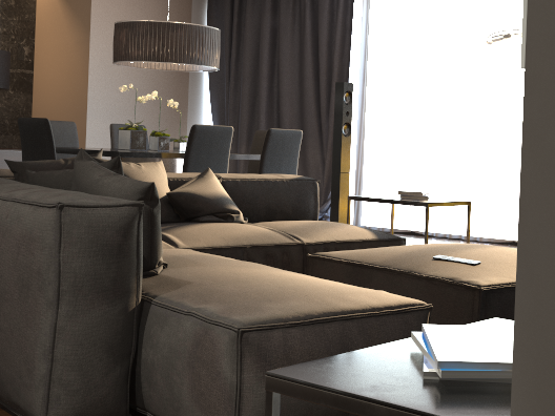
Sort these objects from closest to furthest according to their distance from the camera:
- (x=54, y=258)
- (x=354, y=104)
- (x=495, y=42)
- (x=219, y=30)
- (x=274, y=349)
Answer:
(x=274, y=349) → (x=54, y=258) → (x=495, y=42) → (x=219, y=30) → (x=354, y=104)

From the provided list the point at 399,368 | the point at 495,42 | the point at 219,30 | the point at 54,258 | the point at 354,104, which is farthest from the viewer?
the point at 354,104

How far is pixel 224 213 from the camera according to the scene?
479 cm

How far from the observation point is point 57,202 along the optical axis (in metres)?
2.72

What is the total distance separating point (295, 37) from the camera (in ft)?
31.8

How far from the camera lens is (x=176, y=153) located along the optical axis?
6.74 meters

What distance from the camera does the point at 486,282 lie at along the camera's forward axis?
3.36 m

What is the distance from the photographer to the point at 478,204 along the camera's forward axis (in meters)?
8.60

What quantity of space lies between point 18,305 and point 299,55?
7.19 meters

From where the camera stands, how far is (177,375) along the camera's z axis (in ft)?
8.92

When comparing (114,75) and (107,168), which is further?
(114,75)

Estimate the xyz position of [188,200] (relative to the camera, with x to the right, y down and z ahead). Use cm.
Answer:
(-44, -4, 475)

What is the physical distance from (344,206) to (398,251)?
6.55 ft

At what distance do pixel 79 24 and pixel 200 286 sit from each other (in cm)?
693

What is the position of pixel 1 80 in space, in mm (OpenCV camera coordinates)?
(-2571, -1214, 9064)

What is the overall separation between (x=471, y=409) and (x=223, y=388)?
4.93 ft

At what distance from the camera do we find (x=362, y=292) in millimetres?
2965

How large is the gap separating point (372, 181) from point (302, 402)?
6.79 meters

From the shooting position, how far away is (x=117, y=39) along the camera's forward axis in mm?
7067

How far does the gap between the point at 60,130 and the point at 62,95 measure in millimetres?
1986

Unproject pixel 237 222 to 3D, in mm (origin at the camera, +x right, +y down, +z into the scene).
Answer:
(-202, 70, 4831)

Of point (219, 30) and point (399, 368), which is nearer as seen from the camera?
point (399, 368)

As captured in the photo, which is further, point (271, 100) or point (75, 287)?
point (271, 100)
